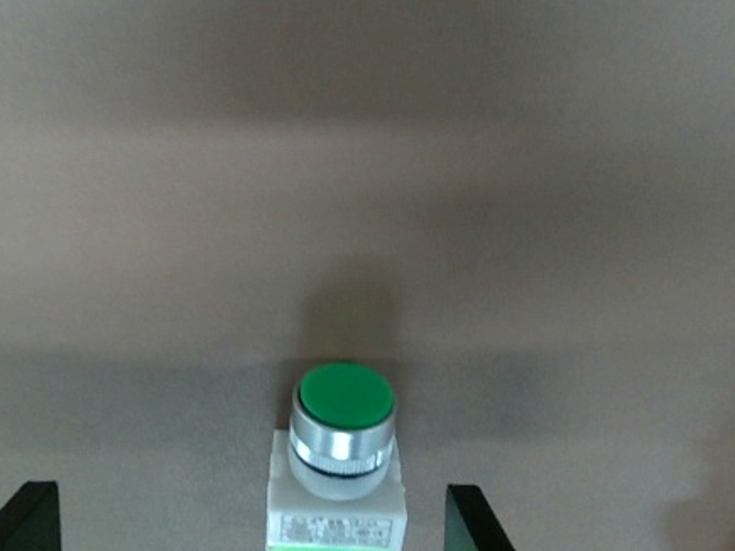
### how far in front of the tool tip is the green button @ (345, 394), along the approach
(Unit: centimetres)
~0.6cm

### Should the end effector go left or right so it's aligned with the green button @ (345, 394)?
Right

